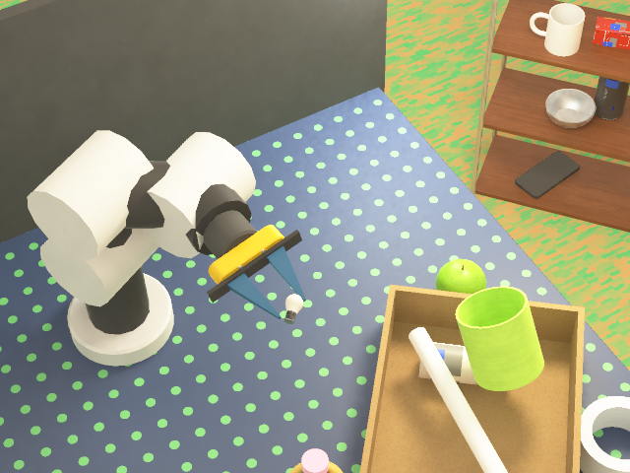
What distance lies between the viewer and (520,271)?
1756mm

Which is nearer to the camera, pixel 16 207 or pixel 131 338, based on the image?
pixel 131 338

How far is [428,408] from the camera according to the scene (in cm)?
160.9

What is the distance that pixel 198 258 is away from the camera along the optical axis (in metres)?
1.785

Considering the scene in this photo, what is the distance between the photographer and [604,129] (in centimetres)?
263.3

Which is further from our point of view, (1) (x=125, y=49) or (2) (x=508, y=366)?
(1) (x=125, y=49)

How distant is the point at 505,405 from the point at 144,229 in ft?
1.724

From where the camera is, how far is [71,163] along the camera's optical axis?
4.809 feet

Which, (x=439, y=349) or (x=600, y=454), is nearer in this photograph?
(x=600, y=454)

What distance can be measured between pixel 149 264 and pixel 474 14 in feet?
5.634

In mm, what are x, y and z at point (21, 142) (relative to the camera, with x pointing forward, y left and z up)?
(1699, 409, 131)

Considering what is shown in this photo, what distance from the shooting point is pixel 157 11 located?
5.454 ft

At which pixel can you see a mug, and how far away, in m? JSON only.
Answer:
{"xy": [501, 344], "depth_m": 1.492}

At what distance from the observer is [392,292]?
1643 millimetres

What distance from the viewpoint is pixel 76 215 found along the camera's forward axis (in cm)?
142.7

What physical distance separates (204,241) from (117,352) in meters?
0.249

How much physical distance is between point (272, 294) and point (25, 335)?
0.350 meters

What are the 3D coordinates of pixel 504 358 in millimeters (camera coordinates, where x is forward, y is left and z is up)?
(1501, -233, -149)
